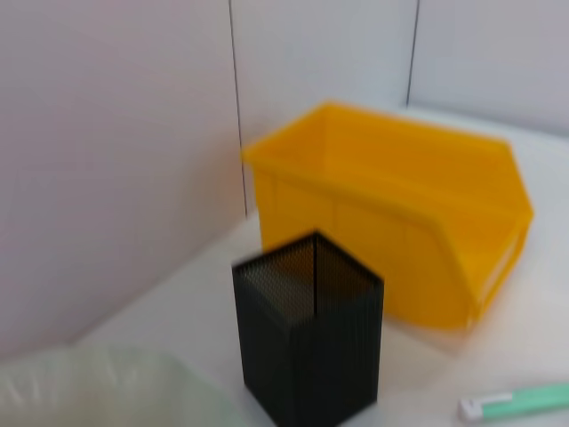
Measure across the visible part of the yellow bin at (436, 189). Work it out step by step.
Real span ≈ 24.0 cm
Edges: (255, 187), (522, 246)
Apparent span = √((522 - 255)² + (246 - 187)²) = 273 px
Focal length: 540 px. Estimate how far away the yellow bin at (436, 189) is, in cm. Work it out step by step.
Distance = focal length × real span / apparent span = 540 × 24.0 / 273 = 47.5 cm
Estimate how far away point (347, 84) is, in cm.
70.1
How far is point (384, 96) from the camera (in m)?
0.802
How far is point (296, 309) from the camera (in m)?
0.404
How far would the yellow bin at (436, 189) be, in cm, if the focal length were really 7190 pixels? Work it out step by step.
Distance = focal length × real span / apparent span = 7190 × 24.0 / 273 = 632.1 cm
